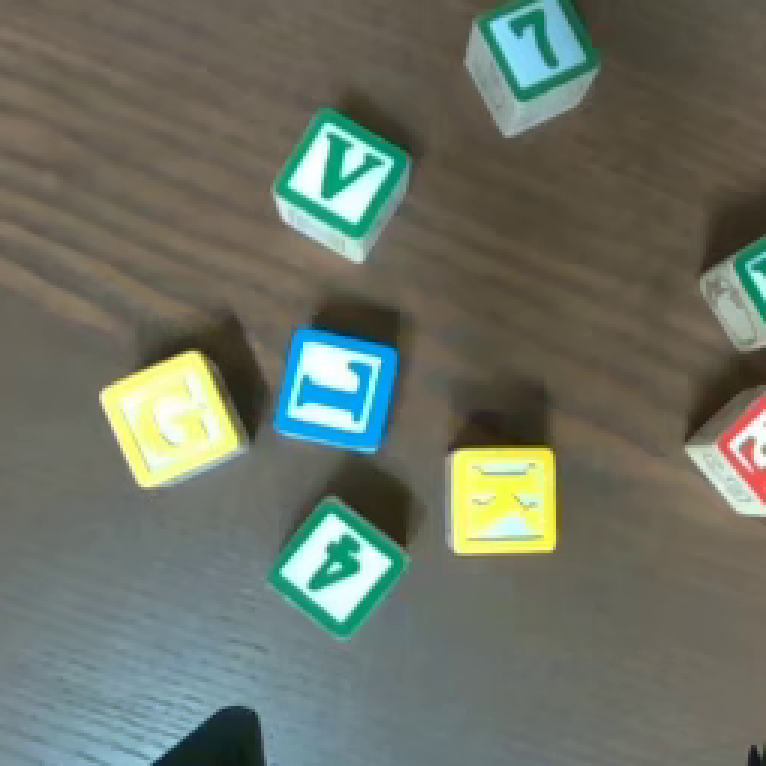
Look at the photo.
Is the yellow block at pixel (500, 476) less or more of a hazard to an arm working on the left side of the view than to one on the right?
less
On a mirror-reversed display of this view, which side of the yellow cube at pixel (172, 416) would the yellow block at pixel (500, 476) show up on, right or left?
left
In a selfie-style mirrored version of this photo, is the yellow cube at pixel (172, 416) on the right side?
yes
